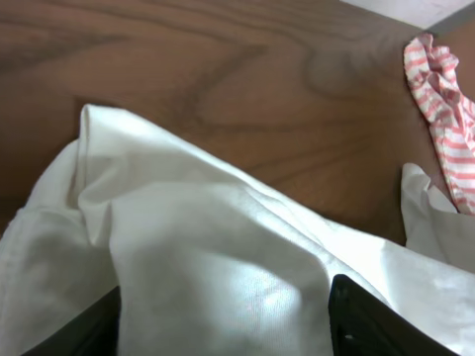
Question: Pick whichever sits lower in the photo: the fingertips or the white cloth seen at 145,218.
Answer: The fingertips

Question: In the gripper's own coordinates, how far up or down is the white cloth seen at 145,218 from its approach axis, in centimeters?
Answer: Up by 2.0 centimeters

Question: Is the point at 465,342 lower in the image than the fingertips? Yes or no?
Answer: Yes

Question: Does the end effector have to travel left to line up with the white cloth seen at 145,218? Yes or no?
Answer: Yes

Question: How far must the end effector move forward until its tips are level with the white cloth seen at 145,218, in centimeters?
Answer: 0.9 centimeters

